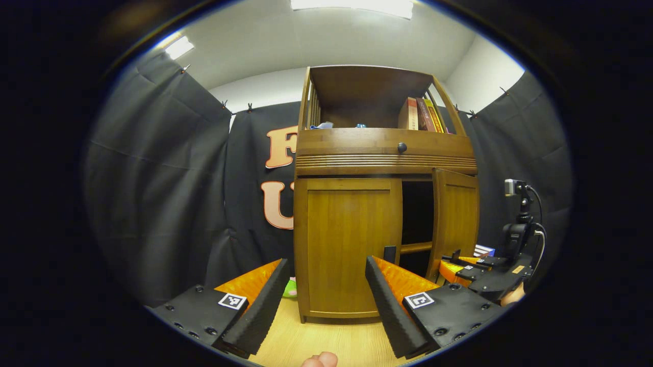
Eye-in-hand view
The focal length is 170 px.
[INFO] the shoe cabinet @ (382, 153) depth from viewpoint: 414 millimeters
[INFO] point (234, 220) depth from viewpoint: 881 millimeters
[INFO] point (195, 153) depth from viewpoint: 670 millimeters
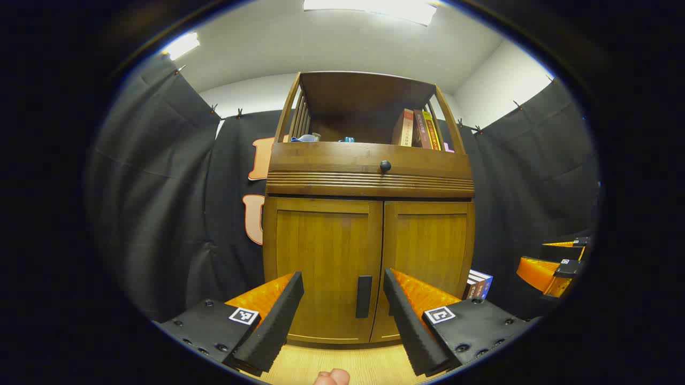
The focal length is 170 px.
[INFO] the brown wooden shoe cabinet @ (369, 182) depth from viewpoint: 406 millimeters
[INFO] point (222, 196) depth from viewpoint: 848 millimeters
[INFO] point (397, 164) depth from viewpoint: 421 millimeters
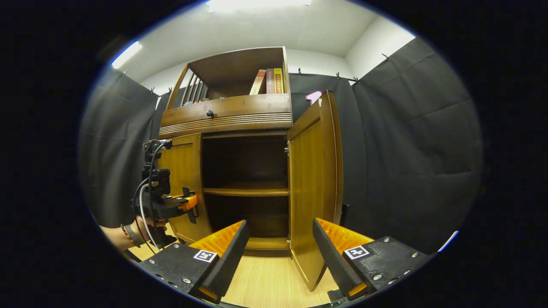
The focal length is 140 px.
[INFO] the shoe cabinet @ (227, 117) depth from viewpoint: 448 millimeters
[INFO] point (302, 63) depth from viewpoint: 1364 millimeters
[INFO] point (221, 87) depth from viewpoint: 862 millimeters
